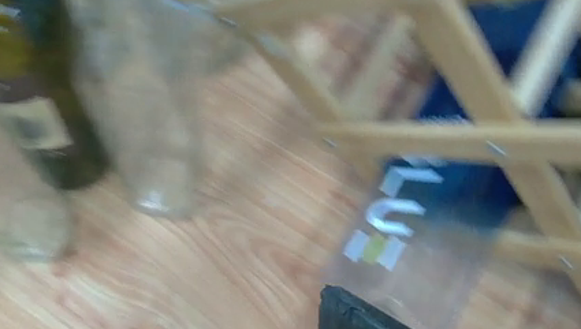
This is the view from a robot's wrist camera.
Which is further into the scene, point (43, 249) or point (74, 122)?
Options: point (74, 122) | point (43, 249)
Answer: point (43, 249)
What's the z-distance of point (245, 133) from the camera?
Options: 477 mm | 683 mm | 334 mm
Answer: 477 mm
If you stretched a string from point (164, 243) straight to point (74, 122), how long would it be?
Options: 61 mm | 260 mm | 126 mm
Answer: 126 mm
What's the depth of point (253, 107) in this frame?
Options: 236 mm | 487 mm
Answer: 487 mm
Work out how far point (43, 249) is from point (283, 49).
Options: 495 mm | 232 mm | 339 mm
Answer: 232 mm
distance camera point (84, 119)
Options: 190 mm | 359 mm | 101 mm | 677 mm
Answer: 359 mm
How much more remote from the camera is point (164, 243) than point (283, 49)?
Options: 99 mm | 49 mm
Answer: 99 mm
